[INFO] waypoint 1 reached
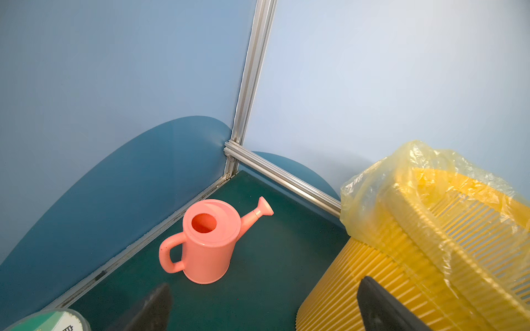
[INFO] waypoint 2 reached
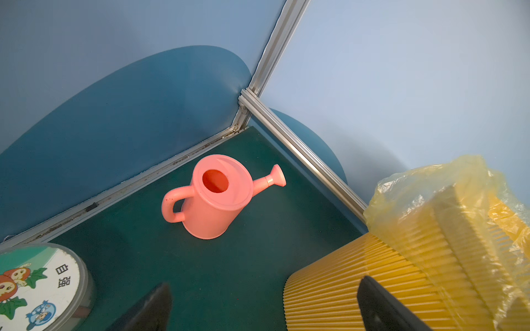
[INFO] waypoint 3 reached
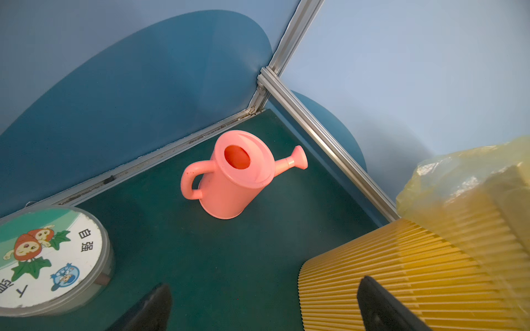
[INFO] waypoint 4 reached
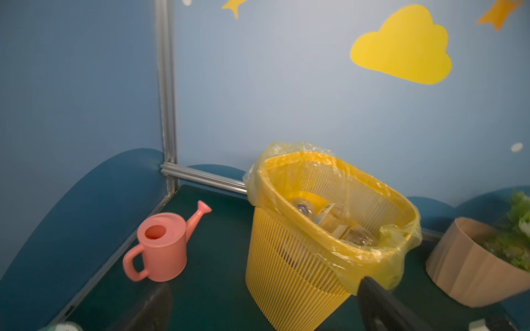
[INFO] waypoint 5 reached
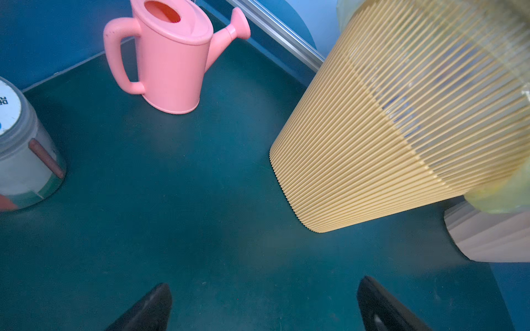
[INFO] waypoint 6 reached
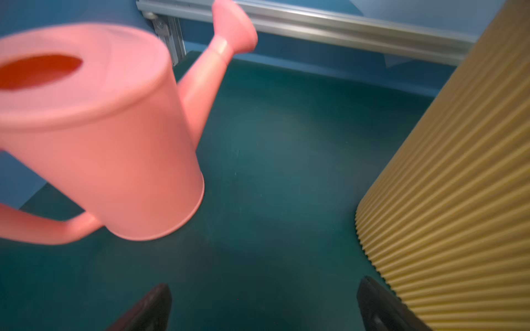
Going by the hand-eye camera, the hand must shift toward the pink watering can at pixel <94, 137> up.
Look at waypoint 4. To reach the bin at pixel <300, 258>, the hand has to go right.
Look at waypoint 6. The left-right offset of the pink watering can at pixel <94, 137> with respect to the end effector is 7.4 cm to the left.
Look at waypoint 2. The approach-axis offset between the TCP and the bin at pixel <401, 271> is 5.8 cm.
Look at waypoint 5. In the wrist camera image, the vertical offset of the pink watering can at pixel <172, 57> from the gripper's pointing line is 11.4 cm up.
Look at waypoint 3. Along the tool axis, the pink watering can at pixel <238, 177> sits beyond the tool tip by 16.5 cm.
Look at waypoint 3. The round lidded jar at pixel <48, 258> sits 18.8 cm from the gripper's fingertips.
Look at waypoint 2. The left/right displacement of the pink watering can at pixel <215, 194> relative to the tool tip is 6.1 cm to the left.
